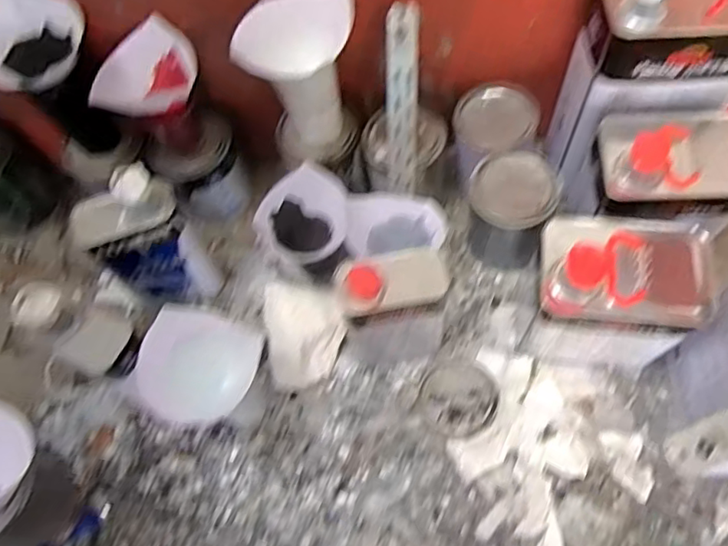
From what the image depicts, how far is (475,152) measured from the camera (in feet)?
2.468

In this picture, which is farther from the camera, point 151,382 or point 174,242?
point 174,242

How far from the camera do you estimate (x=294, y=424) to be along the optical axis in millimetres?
712

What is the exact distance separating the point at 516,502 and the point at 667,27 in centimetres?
53.1

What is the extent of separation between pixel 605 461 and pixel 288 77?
54.9cm

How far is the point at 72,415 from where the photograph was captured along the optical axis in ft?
2.456

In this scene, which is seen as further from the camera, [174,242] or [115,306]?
[115,306]

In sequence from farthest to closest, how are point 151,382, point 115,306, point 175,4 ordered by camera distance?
1. point 115,306
2. point 175,4
3. point 151,382

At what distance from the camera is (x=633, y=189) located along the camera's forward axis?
24.59 inches

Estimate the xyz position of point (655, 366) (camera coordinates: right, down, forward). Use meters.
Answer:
(0.367, 0.117, 0.712)

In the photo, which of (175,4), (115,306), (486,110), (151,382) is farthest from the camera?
(115,306)

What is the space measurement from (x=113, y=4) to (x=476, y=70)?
0.430 metres

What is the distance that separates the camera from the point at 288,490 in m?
0.679

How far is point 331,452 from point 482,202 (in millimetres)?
351

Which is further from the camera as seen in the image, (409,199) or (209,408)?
(409,199)

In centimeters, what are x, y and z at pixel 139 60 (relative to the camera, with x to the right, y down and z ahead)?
(-25.4, -24.1, 68.2)

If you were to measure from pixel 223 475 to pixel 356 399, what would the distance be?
17.5 cm

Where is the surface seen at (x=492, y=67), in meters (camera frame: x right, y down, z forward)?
(0.165, -0.264, 0.742)

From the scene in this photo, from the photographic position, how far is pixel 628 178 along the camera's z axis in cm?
62.3

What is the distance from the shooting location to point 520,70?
2.452 feet

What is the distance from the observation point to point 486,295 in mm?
771

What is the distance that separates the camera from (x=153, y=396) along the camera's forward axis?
617 millimetres

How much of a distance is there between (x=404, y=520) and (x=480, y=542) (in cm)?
8.7
